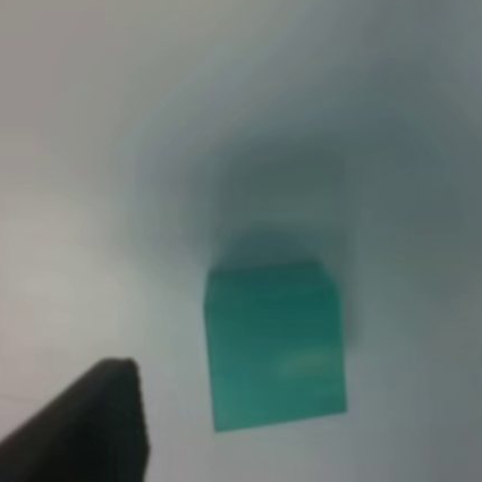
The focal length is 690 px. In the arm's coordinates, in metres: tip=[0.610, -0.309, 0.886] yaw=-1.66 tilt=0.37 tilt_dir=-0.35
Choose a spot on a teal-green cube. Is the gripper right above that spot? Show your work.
Teal-green cube: at (271, 316)
Going straight down, the gripper lands at: (296, 301)
Error right in the image: about -0.008 m
Error up in the image: about -0.004 m
Image right, in the arm's axes = (cos(yaw), sin(yaw)) = (cos(-1.66), sin(-1.66)) = (-0.089, -0.996)
Image up, in the arm's axes = (-sin(yaw), cos(yaw)) = (0.996, -0.089)
Move = error right * image right + error up * image up = -0.008 * (-0.089, -0.996) + (-0.004) * (0.996, -0.089) = (-0.003, 0.008) m
Goal = tip + move = (0.610, -0.309) + (-0.003, 0.008) = (0.607, -0.301) m
Distance to move = sqrt((-0.003)^2 + 0.008^2) = 0.009 m
Lined up (within 0.02 m)? 0.009 < 0.02, so yes
